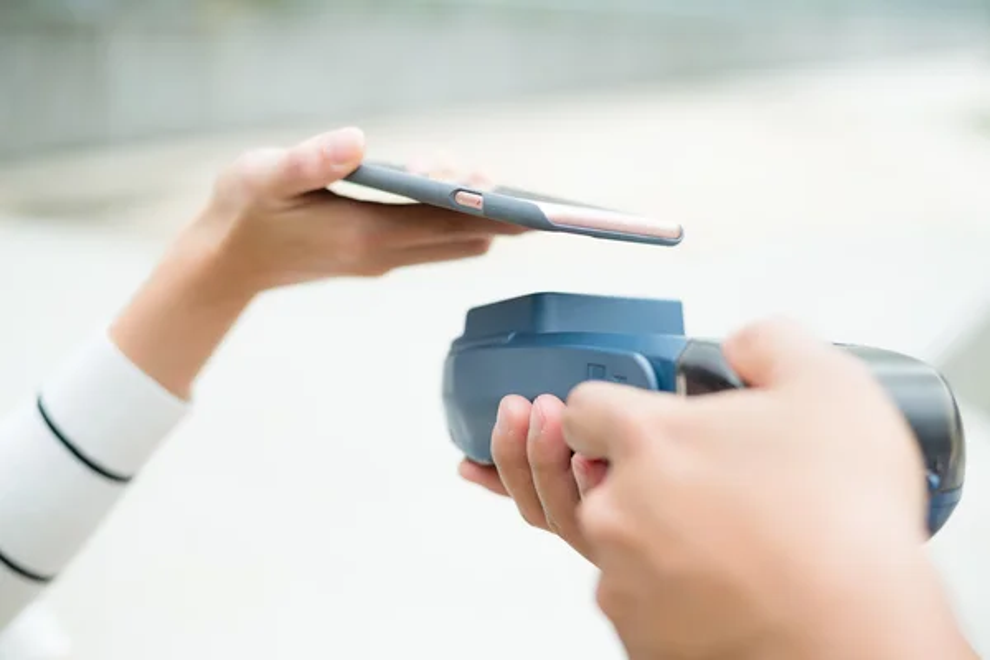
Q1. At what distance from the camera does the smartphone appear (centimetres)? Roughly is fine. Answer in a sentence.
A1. I'd estimate 64 centimeters.

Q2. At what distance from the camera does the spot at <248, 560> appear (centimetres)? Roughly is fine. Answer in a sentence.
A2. I'd estimate 95 centimeters.

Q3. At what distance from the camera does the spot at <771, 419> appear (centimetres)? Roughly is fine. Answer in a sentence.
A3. I'd estimate 48 centimeters.

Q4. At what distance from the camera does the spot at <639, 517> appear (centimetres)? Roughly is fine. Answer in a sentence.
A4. I'd estimate 49 centimeters.

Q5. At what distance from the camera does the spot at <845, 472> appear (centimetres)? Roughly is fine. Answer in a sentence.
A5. I'd estimate 48 centimeters.

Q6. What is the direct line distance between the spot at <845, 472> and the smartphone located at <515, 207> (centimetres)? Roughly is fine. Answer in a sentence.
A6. It comes to 21 centimeters.

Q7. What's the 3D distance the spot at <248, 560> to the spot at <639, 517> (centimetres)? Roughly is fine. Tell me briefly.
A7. Roughly 51 centimeters in a straight line.

